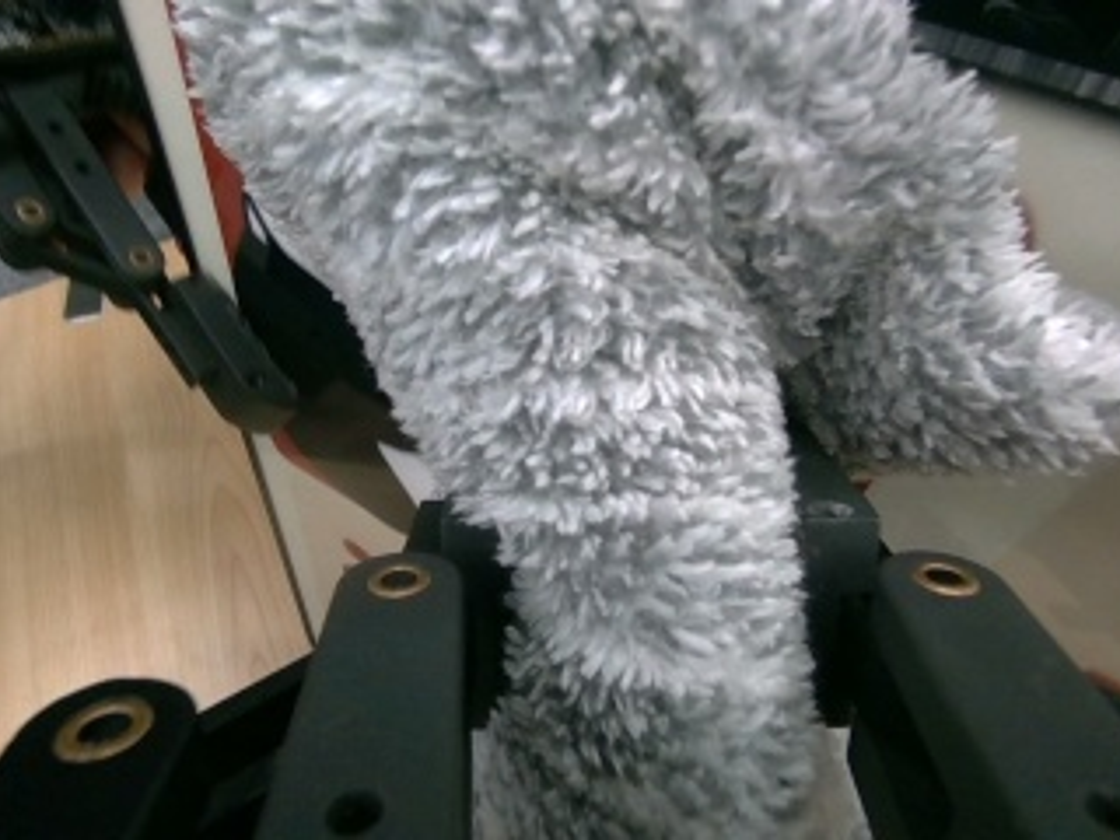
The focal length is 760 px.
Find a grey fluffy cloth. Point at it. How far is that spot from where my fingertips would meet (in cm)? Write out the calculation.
Where the fingertips would meet: pixel (624, 477), depth ≈ 11.2 cm
Grey fluffy cloth: pixel (631, 201), depth ≈ 6.9 cm
Forward = object depth − fingertip depth = 6.9 − 11.2 = -4.3 cm
Right of the fingertips ≈ -0.3 cm
Down from the fingertips ≈ -2.8 cm
Distance = √(forward² + right² + down²) = √((-4.3)² + (-0.3)² + (-2.8)²) = 5.1 cm
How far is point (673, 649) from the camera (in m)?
0.07
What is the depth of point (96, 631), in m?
0.35
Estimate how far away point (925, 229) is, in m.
0.07
